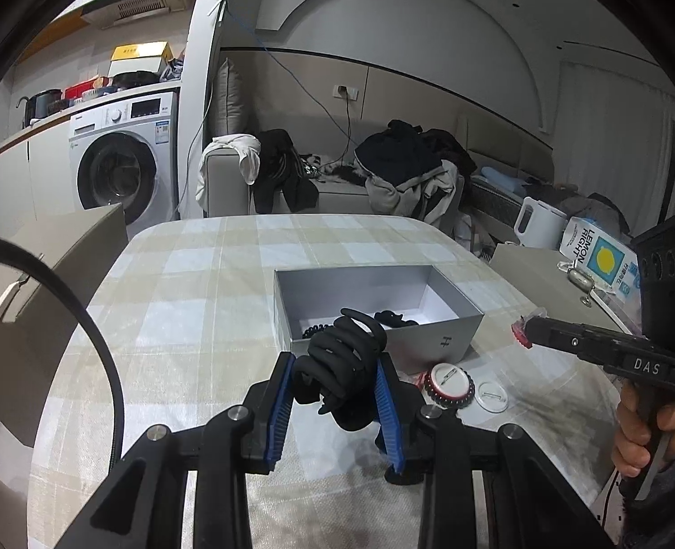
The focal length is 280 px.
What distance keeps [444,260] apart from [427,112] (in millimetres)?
1910

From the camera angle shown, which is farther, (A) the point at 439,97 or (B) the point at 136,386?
(A) the point at 439,97

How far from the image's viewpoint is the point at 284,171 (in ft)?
3.897

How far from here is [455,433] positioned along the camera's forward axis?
64 millimetres

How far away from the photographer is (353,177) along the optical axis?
1.356 m

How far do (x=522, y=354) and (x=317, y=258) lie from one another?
0.326 metres

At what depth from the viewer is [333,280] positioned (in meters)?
0.278

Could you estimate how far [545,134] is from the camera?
2.298m

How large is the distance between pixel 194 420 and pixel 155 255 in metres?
0.313

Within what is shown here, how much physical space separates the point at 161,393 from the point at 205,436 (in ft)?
0.565

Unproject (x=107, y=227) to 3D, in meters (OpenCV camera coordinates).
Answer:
(-0.451, -0.103, 0.400)

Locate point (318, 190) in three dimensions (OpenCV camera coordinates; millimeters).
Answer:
(-82, -374, 1199)

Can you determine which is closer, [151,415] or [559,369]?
[151,415]

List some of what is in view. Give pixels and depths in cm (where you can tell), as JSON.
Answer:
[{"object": "washing machine", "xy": [122, 160], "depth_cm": 94.5}, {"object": "white round card", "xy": [450, 382], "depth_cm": 22.5}, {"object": "clear round disc", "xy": [491, 395]}, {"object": "sofa", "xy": [334, 187], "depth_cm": 126.4}, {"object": "open grey box", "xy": [341, 288], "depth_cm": 28.6}, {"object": "table", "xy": [190, 309], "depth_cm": 28.3}]

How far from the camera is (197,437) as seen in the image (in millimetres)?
66

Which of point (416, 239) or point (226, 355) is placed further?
point (416, 239)

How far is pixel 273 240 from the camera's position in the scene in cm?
46.6

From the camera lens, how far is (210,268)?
1.187ft
